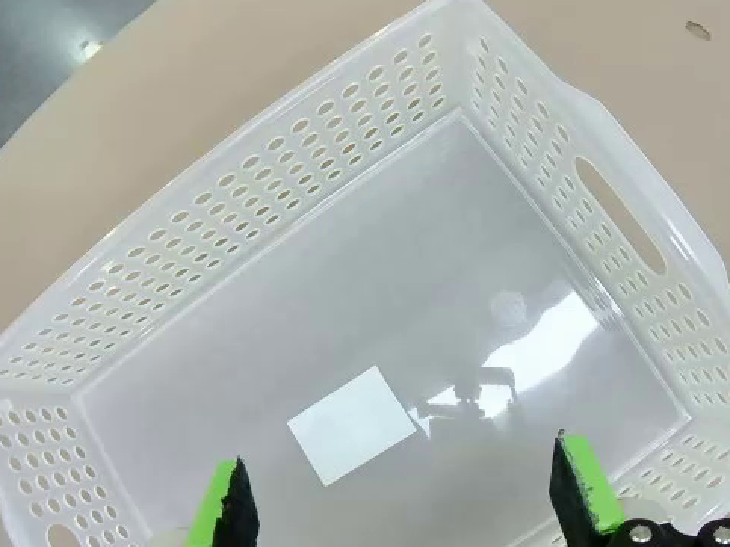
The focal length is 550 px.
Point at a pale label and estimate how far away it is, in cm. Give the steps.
Location: (351, 425)
Edges: (306, 454), (397, 397)
Apparent size = √((397 - 306)² + (454 - 397)²) = 107 px
True size ≈ 5.0 cm
Depth = focal length × true size / apparent size = 550 × 5.0 / 107 = 25.7 cm
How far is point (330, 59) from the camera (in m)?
0.268
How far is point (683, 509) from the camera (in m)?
0.165
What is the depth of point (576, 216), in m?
0.219
